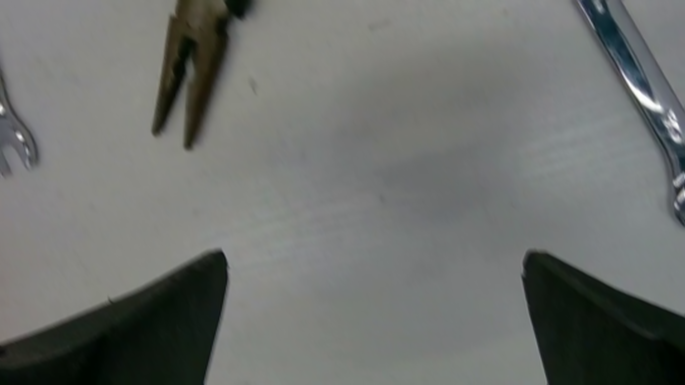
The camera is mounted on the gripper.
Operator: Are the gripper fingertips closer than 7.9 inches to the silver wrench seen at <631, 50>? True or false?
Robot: True
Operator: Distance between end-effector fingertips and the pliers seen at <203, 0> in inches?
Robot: 5.4 inches
